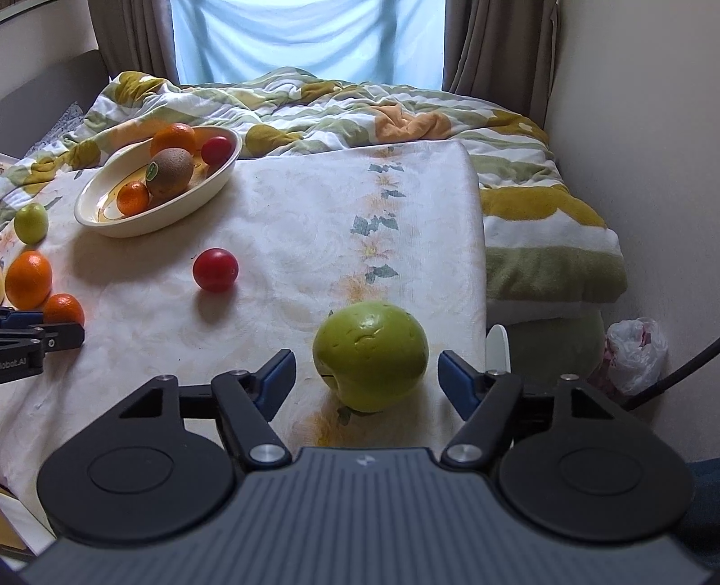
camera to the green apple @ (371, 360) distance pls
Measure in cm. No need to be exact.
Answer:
12
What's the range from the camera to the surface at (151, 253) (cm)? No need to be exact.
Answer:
25
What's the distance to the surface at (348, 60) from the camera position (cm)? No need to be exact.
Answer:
128
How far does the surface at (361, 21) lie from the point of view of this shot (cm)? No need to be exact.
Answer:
115
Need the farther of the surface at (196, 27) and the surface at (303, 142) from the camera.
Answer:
surface at (196, 27)
